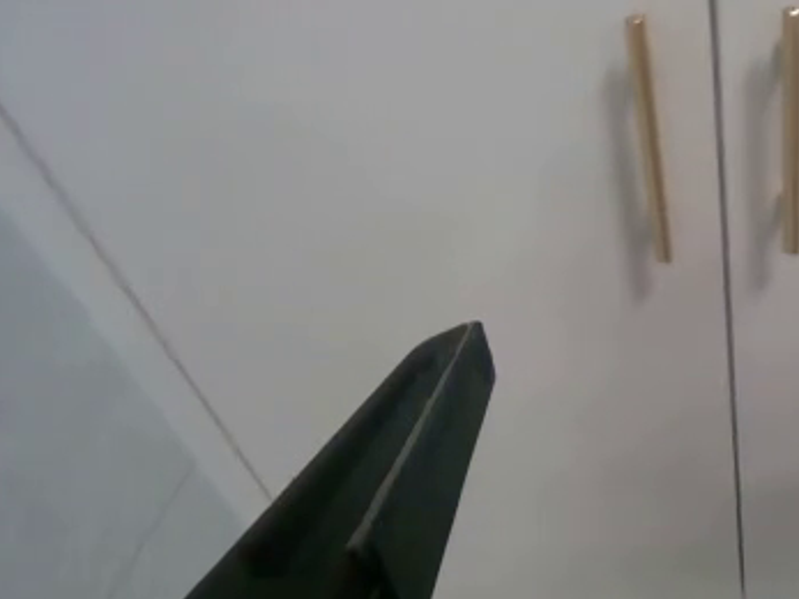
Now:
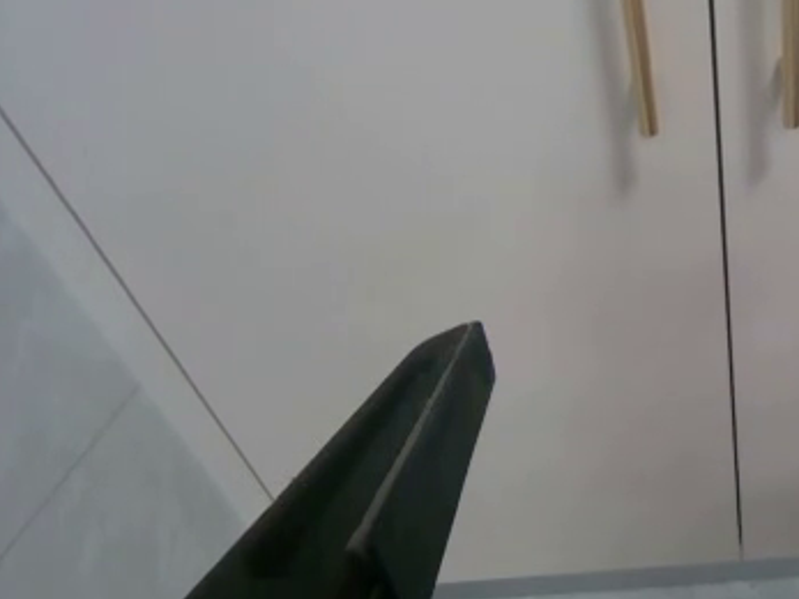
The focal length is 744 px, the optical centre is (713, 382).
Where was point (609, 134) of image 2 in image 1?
[626, 250]
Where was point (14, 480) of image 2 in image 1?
[92, 557]
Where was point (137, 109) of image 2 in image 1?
[205, 232]
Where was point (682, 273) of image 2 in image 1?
[691, 363]
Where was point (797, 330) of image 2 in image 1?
[796, 410]
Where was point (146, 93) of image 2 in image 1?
[214, 219]
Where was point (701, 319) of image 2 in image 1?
[707, 401]
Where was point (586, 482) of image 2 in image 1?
[599, 540]
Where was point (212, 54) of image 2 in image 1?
[275, 187]
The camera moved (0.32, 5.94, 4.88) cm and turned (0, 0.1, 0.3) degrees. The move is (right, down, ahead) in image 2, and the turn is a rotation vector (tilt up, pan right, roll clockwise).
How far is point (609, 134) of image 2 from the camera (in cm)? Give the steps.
In image 1: (626, 250)
Lens distortion: small
Corrected for the turn = (626, 250) rotated by (0, -0.1, -0.3) degrees = (624, 250)
Disparity in y = 250 − 134 = 116 px
Pixels from centre = 250 − 382 = -132 px
Depth = (focal length × move down − pixels from centre × move ahead) ÷ disparity = (744 × 5.94 − (-132) × 4.88) ÷ 116 = (4419.36 − (-644.16)) ÷ 116 = 5063.52 ÷ 116 = 43.7 cm
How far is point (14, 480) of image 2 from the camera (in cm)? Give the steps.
In image 1: (92, 557)
Lens distortion: too large to triangulate
Depth ≈ 42.7 cm
